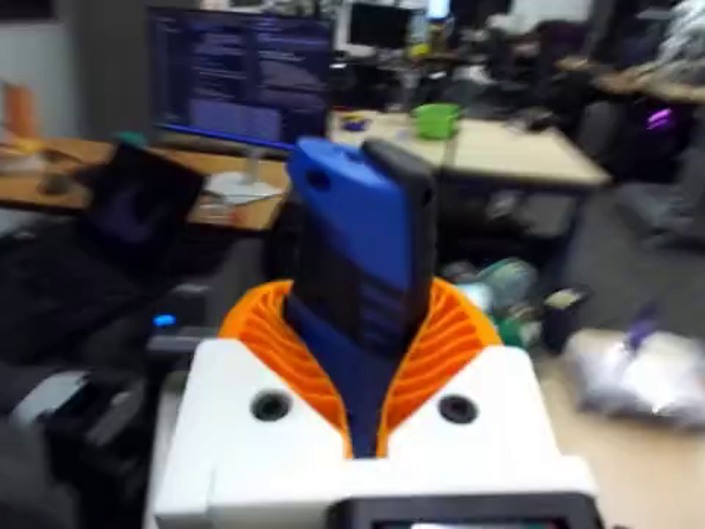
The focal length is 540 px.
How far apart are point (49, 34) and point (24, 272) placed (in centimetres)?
229.2

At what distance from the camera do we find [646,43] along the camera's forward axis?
4624mm

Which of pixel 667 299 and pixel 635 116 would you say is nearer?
pixel 667 299

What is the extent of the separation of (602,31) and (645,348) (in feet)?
16.558

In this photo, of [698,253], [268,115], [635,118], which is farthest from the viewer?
[635,118]

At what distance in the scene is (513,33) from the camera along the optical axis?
5.284 metres

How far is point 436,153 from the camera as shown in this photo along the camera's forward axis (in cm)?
215.4

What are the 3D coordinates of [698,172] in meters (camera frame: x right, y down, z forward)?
(2.167, -0.577, 3.378)

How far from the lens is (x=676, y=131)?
12.791 ft

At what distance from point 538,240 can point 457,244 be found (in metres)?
0.313

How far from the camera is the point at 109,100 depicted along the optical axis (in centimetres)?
266.6

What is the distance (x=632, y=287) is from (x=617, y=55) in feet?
10.146

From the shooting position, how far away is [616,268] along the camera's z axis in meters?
2.971

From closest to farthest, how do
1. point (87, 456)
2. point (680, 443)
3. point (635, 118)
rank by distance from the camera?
point (87, 456)
point (680, 443)
point (635, 118)

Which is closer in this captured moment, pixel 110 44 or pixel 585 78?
pixel 110 44

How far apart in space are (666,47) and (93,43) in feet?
14.018

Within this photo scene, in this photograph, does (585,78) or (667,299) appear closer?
(667,299)

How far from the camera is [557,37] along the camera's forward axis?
515.2 cm

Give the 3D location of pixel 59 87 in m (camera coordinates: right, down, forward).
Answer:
(-1.524, -0.922, 2.761)

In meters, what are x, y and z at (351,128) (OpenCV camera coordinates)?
(-0.004, -0.601, 2.364)

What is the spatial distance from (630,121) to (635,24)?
1303 millimetres

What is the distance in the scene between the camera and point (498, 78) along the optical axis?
18.057 ft

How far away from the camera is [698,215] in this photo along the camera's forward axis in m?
3.355
